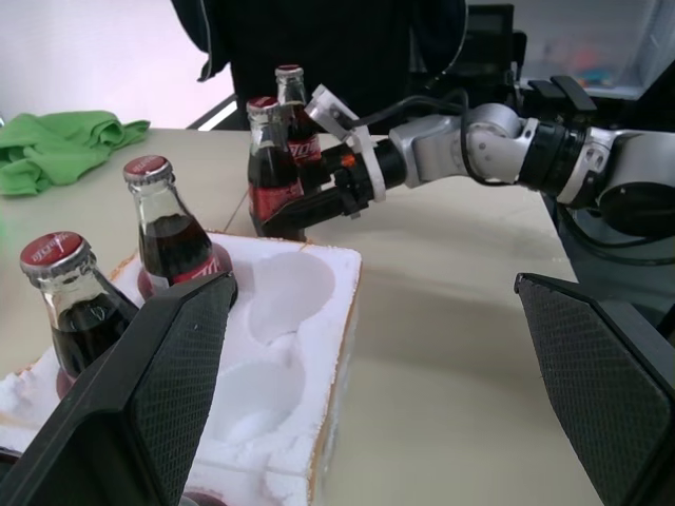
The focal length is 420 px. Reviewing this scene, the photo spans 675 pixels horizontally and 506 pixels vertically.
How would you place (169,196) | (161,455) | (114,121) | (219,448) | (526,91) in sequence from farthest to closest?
(114,121), (526,91), (169,196), (219,448), (161,455)

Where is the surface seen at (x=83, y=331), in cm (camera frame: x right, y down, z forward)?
(-13.0, 3.9, 21.3)

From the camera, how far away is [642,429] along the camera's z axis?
0.201 feet

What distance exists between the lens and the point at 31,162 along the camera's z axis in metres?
0.610

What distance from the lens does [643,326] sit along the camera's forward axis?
0.069 metres

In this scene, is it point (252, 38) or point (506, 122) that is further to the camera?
point (252, 38)

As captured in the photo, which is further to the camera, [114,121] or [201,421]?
[114,121]

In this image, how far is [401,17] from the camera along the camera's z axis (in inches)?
32.35

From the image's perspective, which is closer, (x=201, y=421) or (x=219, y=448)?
(x=201, y=421)

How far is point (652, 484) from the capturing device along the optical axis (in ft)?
0.205

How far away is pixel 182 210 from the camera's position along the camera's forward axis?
284mm

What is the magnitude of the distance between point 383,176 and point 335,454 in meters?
0.235

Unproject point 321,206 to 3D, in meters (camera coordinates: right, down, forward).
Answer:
(-0.014, -0.046, 0.387)

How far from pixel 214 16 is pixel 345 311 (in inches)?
30.59

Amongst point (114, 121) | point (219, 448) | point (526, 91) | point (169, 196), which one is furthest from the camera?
point (114, 121)

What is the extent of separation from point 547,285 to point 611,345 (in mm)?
25

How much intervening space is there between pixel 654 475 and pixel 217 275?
8.7 cm

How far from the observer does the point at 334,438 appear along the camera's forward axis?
306 millimetres

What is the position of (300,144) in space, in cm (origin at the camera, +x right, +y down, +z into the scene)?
(-4.0, -12.1, 45.9)

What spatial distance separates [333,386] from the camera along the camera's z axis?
0.236m

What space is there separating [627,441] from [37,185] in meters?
0.751

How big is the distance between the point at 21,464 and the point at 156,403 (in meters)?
0.017

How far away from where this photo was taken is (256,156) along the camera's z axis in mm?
377
